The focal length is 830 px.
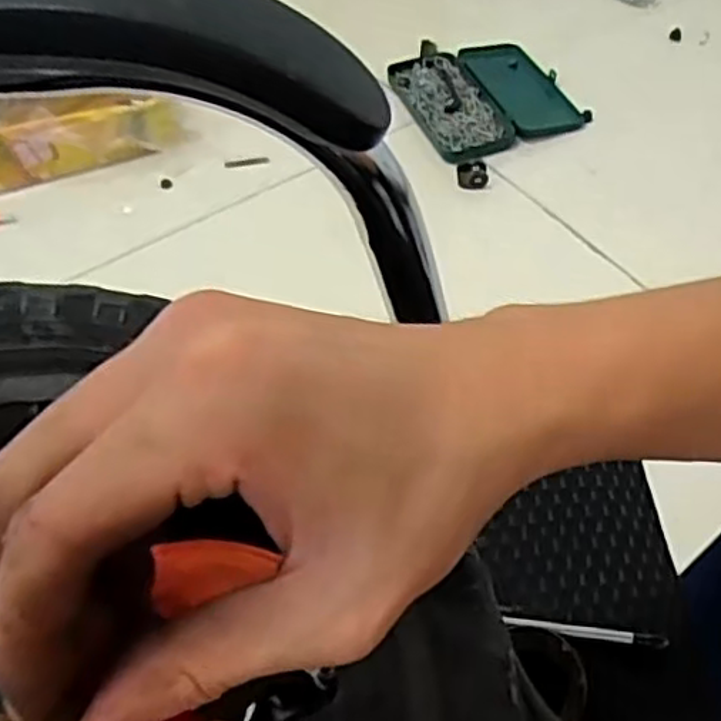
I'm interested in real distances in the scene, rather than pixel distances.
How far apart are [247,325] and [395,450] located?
0.04 meters

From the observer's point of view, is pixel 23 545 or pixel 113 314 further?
pixel 113 314

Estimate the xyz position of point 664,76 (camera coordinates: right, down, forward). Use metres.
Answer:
(0.511, -0.480, 1.296)

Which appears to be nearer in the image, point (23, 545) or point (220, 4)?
point (23, 545)

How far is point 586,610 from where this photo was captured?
1.083 ft

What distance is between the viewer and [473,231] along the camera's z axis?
3.723 feet

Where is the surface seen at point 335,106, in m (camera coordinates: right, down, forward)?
(-0.007, -0.087, 0.282)

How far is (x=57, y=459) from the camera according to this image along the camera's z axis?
7.02 inches

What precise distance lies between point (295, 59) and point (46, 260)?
103.2 centimetres

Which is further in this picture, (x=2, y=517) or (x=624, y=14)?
(x=624, y=14)

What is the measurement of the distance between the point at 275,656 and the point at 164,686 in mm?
22

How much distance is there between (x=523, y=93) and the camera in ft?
4.14

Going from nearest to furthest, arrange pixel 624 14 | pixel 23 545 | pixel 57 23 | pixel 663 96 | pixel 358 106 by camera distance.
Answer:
pixel 23 545, pixel 57 23, pixel 358 106, pixel 663 96, pixel 624 14

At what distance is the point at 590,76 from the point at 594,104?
6.3 centimetres

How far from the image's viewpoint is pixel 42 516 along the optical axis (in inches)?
6.66

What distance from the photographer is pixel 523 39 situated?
1342 mm

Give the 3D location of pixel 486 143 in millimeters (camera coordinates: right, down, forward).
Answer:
(189, -323, 1193)

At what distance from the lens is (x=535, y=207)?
1133 mm

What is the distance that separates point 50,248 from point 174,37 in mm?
1023

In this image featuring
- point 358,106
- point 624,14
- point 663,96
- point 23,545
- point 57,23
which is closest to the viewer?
point 23,545

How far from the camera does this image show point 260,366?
16.5 centimetres

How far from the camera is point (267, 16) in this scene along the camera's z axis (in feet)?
0.94

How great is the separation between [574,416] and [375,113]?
0.15 m
